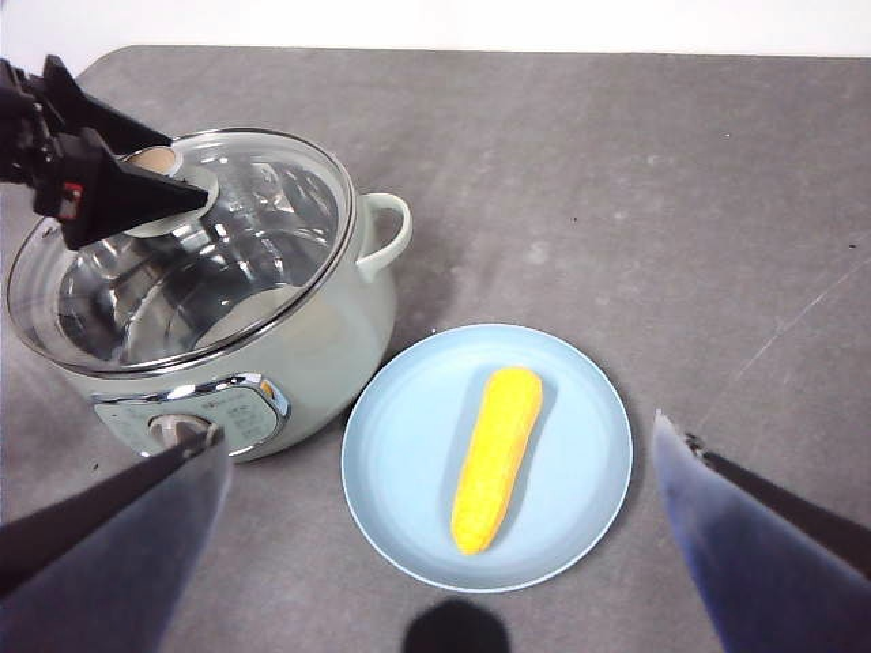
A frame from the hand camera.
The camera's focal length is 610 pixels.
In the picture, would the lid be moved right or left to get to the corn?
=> right
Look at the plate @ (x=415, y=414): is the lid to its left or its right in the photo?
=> left
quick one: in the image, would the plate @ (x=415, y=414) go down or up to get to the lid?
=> up
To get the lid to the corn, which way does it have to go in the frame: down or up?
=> down
